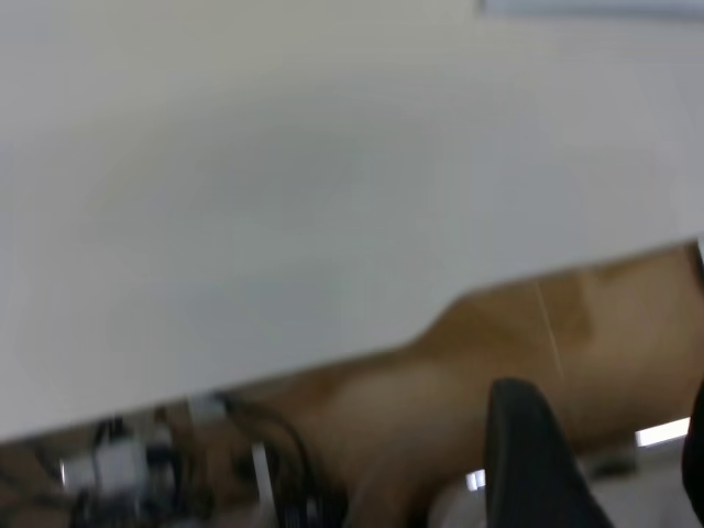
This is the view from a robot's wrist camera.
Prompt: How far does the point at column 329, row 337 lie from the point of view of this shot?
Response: 42.8 cm

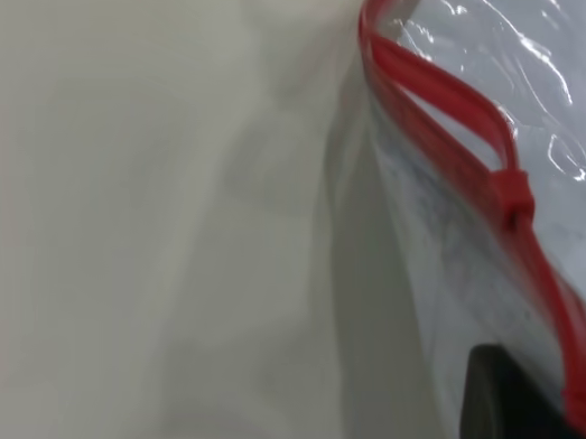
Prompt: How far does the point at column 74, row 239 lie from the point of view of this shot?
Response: 23.9 cm

